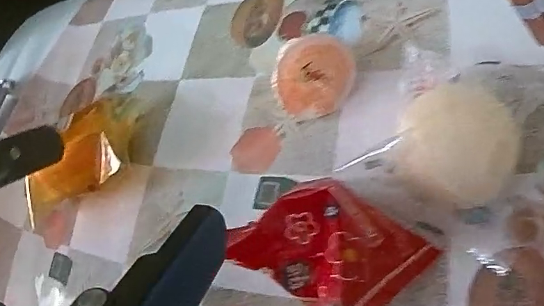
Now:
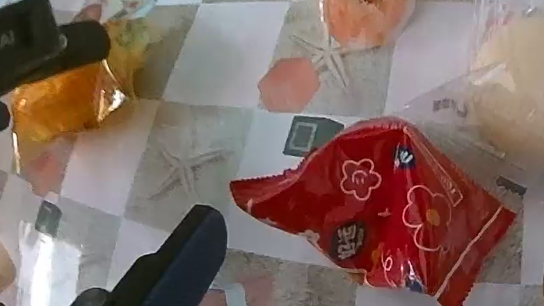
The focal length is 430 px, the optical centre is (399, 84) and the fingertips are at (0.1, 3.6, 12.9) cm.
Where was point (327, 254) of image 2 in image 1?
[282, 286]
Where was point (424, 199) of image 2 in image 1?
[344, 242]
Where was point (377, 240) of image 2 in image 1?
[319, 275]
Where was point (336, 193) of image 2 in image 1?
[284, 239]
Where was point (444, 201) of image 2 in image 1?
[362, 243]
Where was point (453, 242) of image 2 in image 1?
[372, 274]
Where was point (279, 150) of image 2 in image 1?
[249, 205]
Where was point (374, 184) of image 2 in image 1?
[312, 231]
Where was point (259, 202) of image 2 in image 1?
[230, 246]
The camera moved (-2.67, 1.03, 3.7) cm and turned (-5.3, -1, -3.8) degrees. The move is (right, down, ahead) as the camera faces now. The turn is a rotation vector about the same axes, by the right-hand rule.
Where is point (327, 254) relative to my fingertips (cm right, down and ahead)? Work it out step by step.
In image 1: (282, 286)
Lens distortion: too large to triangulate
Estimated depth ≈ 12.2 cm
Right of the camera ≈ -2.2 cm
Down from the camera ≈ 5.2 cm
Offset = (right, down, depth) - fingertips = (-2.2, 5.2, 12.2) - (0.1, 3.6, 12.9) = (-2.3, 1.6, -0.7) cm
Between the fingers? maybe
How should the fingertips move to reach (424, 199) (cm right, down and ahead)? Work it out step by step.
In image 1: (344, 242)
Lens distortion: small
Corrected for the turn = (344, 242) rotated by (5.3, 1, 3.8) degrees = (344, 194)
Disparity in x = 344 - 424 = -80 px
Pixels from centre = 344 - 399 = -55 px
Depth = (focal length × move right - pixels from centre × move ahead) / disparity = (430 × (-2.67) - (-55) × 3.7) / (-80) = (-1148.1 - (-203.5)) / (-80) = -944.6 / (-80) = 11.8 cm
Right of the camera = (x - centre x) × depth / focal length = (424 - 399) × 11.8 / 430 = 0.7 cm
Down from the camera = (y - centre y) × depth / focal length = (199 - 84) × 11.8 / 430 = 3.2 cm
Offset = (right, down, depth) - fingertips = (0.7, 3.2, 11.8) - (0.1, 3.6, 12.9) = (0.6, -0.4, -1.1) cm
Between the fingers? yes
